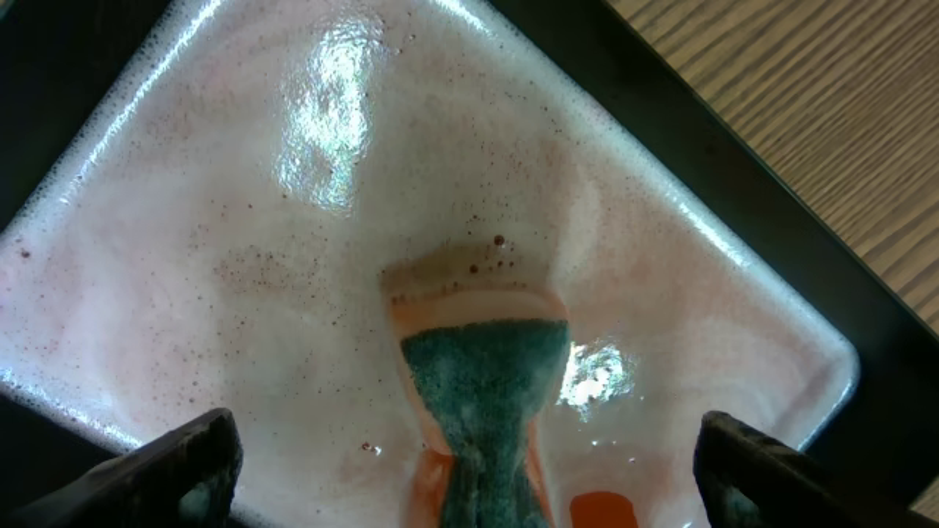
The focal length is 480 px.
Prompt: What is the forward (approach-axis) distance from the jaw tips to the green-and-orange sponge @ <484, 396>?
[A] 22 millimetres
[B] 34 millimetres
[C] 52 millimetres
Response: [A] 22 millimetres

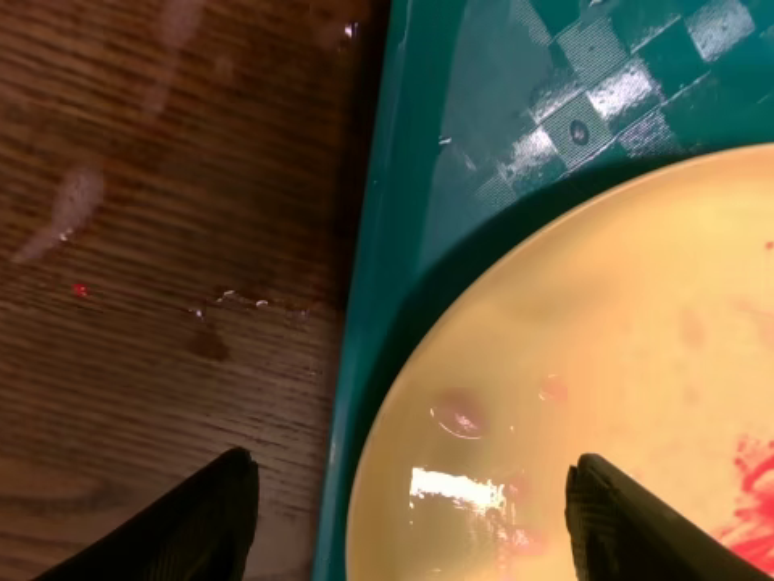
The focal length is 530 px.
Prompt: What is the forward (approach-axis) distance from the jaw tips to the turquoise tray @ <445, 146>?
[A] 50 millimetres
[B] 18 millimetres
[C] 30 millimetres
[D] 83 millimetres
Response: [A] 50 millimetres

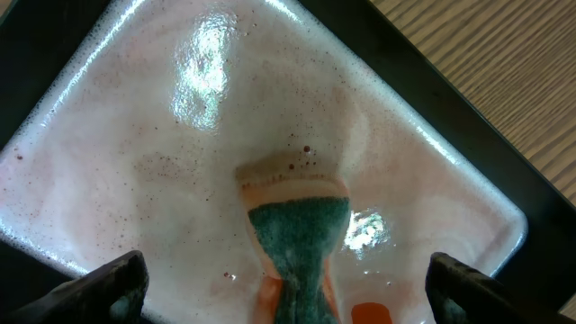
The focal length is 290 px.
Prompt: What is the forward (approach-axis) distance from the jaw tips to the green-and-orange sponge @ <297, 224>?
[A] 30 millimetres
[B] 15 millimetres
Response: [A] 30 millimetres

